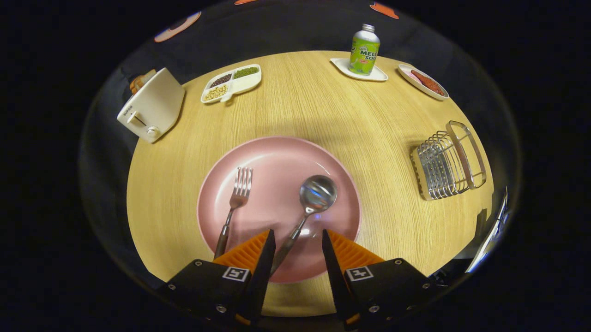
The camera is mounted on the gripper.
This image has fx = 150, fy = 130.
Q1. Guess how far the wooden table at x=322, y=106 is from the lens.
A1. Looks like 0.250 metres.

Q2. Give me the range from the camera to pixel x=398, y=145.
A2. I'd say 0.213 metres.

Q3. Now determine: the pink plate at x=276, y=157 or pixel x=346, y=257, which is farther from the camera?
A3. Looks like the pink plate at x=276, y=157.

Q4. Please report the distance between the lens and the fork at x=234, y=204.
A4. Maybe 0.185 metres.

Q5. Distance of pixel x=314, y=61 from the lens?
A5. Roughly 0.321 metres.

